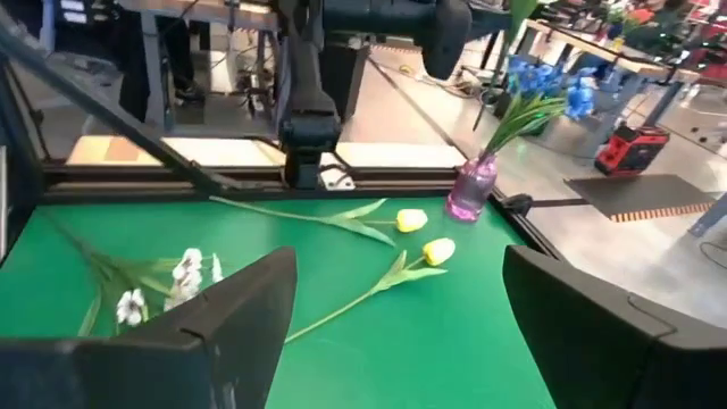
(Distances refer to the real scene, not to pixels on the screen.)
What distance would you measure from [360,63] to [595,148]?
7.130ft

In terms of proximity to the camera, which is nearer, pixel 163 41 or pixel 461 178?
pixel 461 178

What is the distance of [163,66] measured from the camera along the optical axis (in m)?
1.64

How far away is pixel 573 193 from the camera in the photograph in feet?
8.98

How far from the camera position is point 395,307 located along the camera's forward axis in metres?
0.47

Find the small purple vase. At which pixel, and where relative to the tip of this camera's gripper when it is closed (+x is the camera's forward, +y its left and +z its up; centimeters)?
(474, 188), offset (50.1, -17.7, 4.1)

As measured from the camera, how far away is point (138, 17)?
1547mm

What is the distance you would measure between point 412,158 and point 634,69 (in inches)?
117.36

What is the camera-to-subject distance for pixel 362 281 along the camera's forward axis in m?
0.50

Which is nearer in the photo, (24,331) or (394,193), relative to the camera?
(24,331)

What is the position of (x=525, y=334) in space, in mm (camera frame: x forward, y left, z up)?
(94, -42, -34)

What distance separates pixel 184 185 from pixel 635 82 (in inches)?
137.19

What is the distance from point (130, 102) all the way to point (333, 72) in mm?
1350

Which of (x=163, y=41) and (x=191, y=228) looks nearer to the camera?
(x=191, y=228)

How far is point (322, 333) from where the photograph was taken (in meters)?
0.42

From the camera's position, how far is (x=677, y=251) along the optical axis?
2.38m

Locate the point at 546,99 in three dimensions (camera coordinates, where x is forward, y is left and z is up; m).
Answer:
(0.523, -0.266, 0.147)

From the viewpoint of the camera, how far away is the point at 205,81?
95.33 inches
